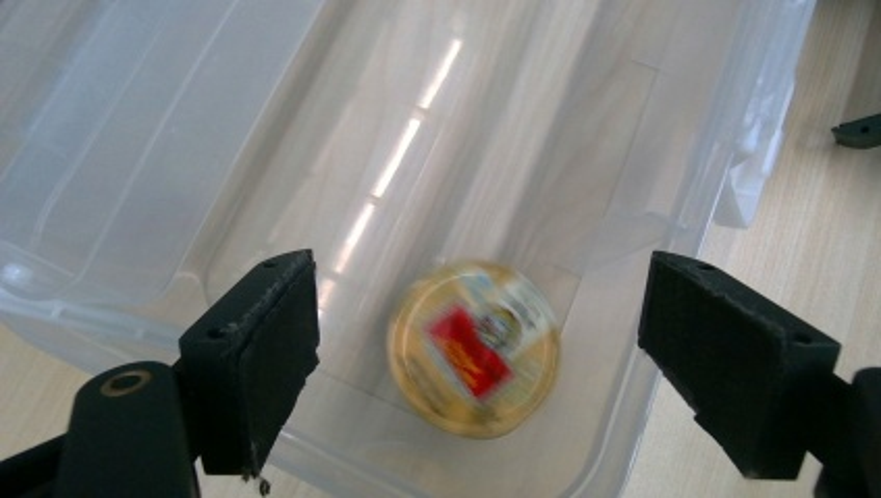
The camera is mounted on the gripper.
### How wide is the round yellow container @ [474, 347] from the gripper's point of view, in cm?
7.1 centimetres.

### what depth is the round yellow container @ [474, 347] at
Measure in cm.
18.9 centimetres.

